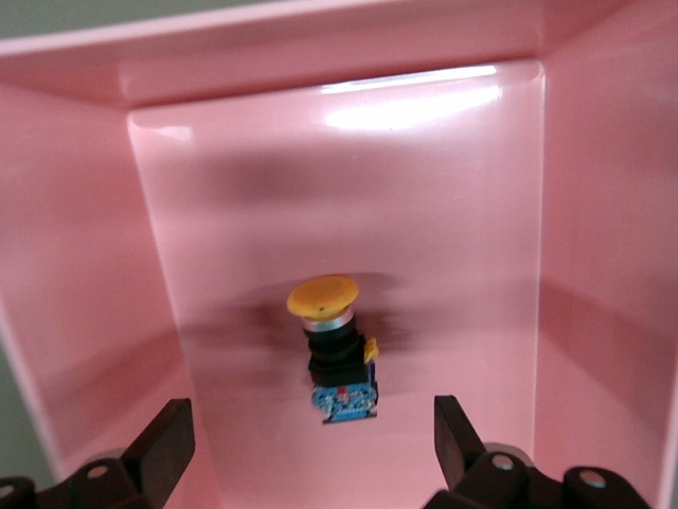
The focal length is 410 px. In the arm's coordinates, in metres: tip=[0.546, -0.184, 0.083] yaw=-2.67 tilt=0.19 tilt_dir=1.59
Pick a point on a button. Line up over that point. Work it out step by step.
Button: pixel (334, 349)
Going straight down, the gripper lands at: (329, 333)
Error right in the image ≈ 0.003 m
Error up in the image ≈ -0.010 m
Image right, in the arm's axes = (cos(yaw), sin(yaw)) = (cos(-2.67), sin(-2.67)) = (-0.891, -0.454)
Image up, in the arm's axes = (-sin(yaw), cos(yaw)) = (0.454, -0.891)
Move = error right · image right + error up · image up = 0.003 · (-0.891, -0.454) + (-0.010) · (0.454, -0.891) = (-0.007, 0.008) m
Target = tip + move = (0.546, -0.184) + (-0.007, 0.008) = (0.539, -0.176) m
Length of the move = √((-0.007)² + 0.008²) = 0.011 m
Lined up before moving (within 0.02 m)? 0.011 < 0.02, so yes
